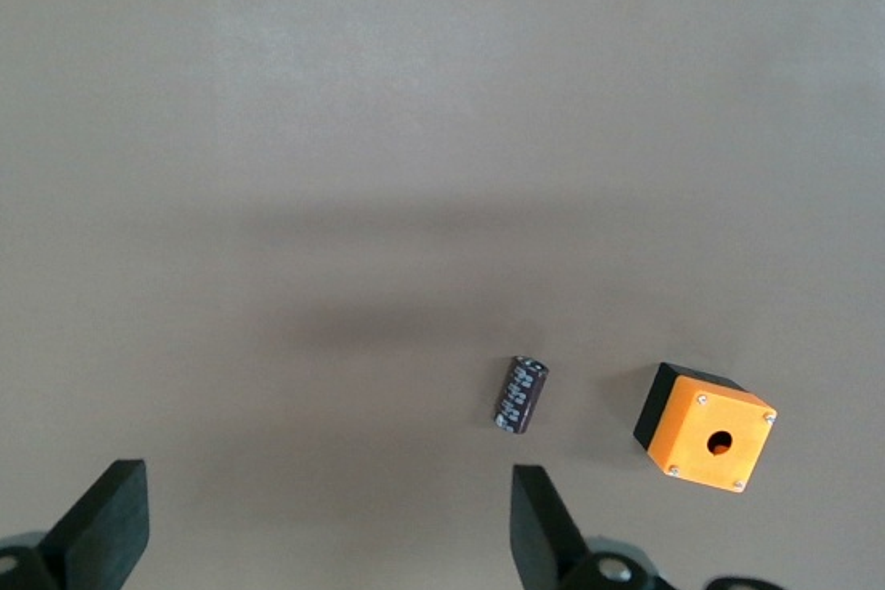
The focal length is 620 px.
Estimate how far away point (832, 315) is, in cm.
54.9
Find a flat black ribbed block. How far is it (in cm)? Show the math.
Pixel: (520, 395)
Opposite edges: (507, 430), (532, 360)
Size in the image = sqrt((532 - 507)^2 + (430 - 360)^2) = 74 px
True size: about 6.5 cm
Depth = focal length * true size / size in the image = 620 * 6.5 / 74 = 54.5 cm
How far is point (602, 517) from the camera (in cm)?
58.9
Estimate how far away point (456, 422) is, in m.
0.566
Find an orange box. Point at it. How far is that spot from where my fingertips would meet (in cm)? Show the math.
Where the fingertips would meet: pixel (335, 480), depth: about 16.4 cm
Orange box: pixel (706, 428), depth: about 50.2 cm
Forward = object depth - fingertip depth = 50.2 - 16.4 = 33.8 cm
Right of the fingertips: about 28.0 cm
Down from the fingertips: about 8.3 cm
Distance = sqrt(forward^2 + right^2 + down^2) = sqrt(33.8^2 + 28.0^2 + 8.3^2) = 44.7 cm
